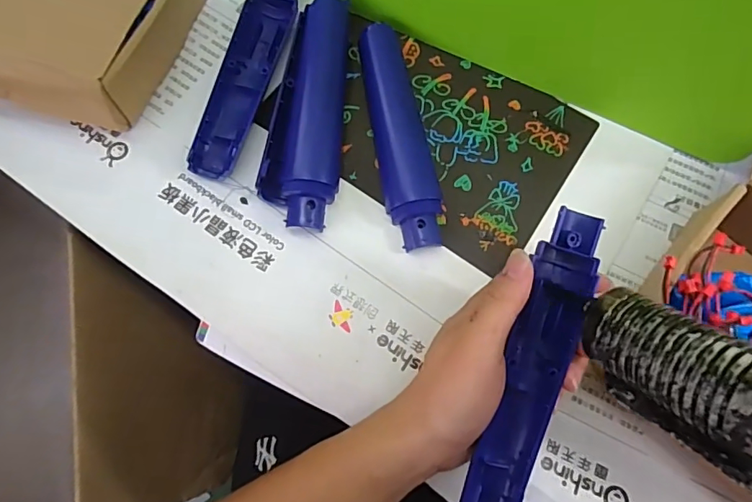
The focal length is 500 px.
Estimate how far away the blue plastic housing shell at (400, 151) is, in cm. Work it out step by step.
Opposite edges: (377, 23), (421, 249)
Physical size ≈ 16.3 cm
Size in the image = sqrt((421 - 377)^2 + (249 - 23)^2) = 230 px
Distance from the camera = focal length * physical size / size in the image = 500 * 16.3 / 230 = 35.4 cm
